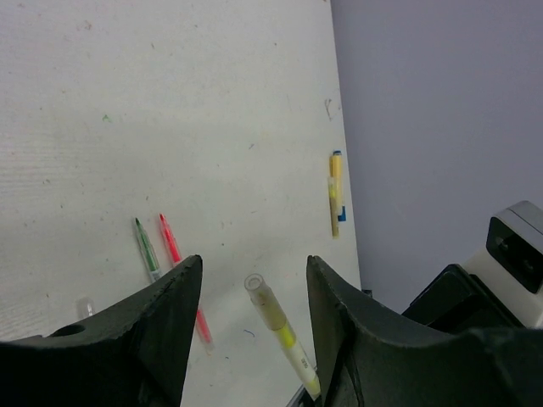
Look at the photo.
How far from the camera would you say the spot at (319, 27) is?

About 65.0 centimeters.

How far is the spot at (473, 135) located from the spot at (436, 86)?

About 12.7 centimeters.

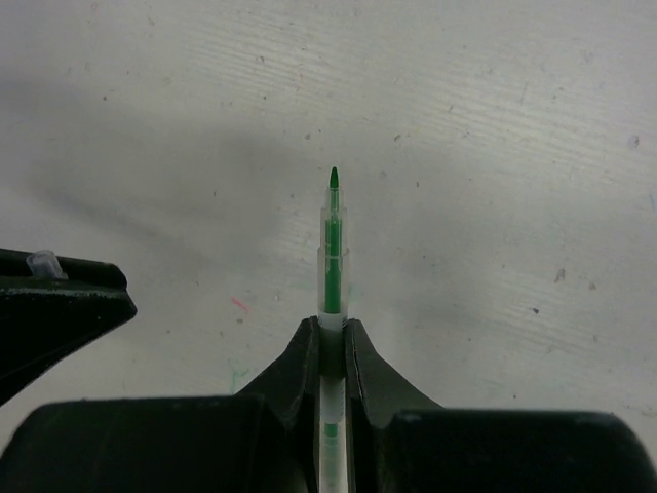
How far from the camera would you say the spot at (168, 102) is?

About 21.3 centimeters.

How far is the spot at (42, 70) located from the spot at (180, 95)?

About 8.7 centimeters.

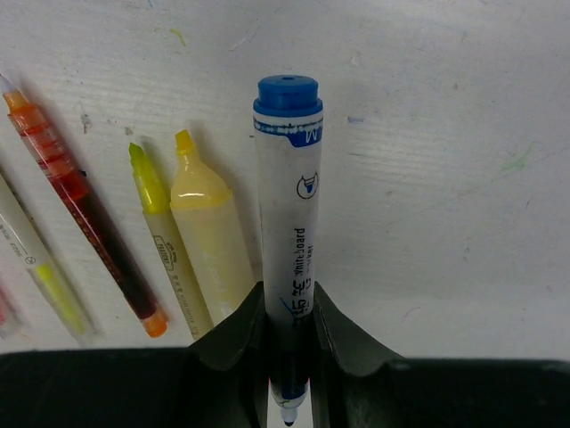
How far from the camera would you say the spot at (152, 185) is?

About 12.8 centimeters.

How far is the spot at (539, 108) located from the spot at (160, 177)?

About 13.5 centimeters.

